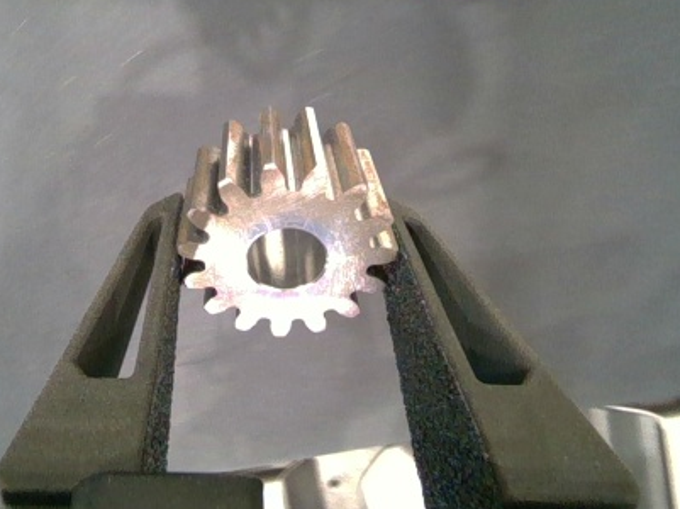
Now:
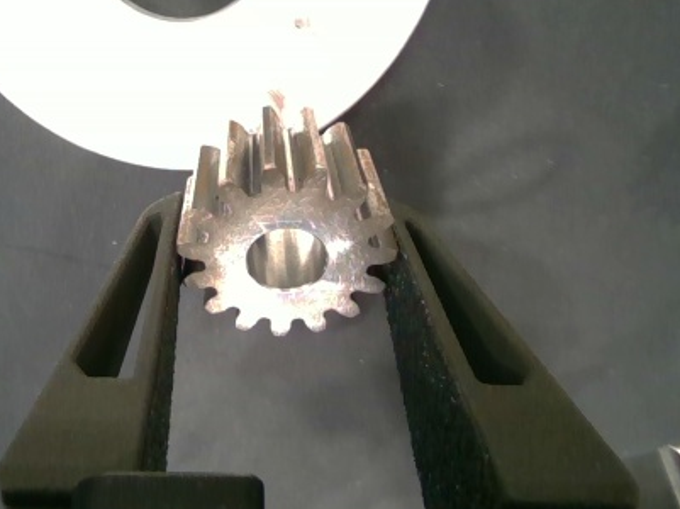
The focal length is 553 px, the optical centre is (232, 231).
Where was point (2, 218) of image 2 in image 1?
out of view
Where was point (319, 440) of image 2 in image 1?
hidden
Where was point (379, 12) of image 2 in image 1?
out of view
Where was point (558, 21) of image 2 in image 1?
out of view
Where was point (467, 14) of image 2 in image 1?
out of view
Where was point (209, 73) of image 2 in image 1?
out of view
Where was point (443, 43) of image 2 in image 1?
out of view
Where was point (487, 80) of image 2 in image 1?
out of view
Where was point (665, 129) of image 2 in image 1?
out of view
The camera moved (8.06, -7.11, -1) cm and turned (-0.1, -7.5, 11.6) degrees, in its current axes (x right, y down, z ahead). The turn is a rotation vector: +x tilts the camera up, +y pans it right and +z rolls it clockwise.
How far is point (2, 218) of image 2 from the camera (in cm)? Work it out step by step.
Same point in image 1: out of view, so can't triangulate
Depth ≈ 19.0 cm
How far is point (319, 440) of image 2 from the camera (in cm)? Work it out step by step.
Same point in image 1: hidden, so can't triangulate
Depth ≈ 25.4 cm
